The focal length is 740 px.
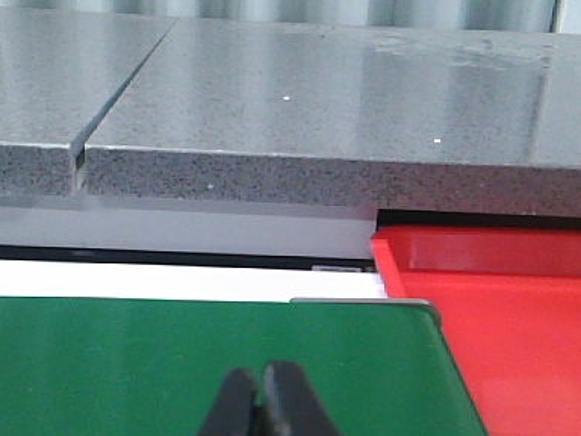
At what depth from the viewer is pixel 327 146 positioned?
0.56 metres

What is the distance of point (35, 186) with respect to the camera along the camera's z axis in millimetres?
529

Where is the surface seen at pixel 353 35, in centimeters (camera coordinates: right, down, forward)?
(8.5, -24.8, 102.0)

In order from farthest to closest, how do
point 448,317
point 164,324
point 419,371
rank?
point 448,317
point 164,324
point 419,371

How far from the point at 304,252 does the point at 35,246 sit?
210mm

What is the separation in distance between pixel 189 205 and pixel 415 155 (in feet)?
0.56

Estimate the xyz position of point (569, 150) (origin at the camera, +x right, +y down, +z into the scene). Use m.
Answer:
(0.210, -0.051, 0.574)

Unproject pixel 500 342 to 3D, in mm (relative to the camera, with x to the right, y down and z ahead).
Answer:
(135, 81, 491)

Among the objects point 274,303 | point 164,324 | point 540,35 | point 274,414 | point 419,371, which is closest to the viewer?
point 274,414

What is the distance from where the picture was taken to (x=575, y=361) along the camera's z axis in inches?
18.72

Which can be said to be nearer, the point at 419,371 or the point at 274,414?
the point at 274,414

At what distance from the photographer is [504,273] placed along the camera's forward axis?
1.887 ft

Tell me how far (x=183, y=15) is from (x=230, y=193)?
0.64m

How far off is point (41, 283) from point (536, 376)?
0.34 metres

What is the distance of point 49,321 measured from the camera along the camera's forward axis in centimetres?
35.9

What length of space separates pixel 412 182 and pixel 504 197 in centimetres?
6.8

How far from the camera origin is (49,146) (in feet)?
1.70

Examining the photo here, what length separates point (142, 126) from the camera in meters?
0.58

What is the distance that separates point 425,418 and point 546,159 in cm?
30.1

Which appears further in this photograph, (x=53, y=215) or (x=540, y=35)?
(x=540, y=35)

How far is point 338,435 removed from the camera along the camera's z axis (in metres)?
0.09

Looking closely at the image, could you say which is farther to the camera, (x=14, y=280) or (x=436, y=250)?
(x=436, y=250)

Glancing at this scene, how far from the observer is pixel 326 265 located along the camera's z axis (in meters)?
0.59
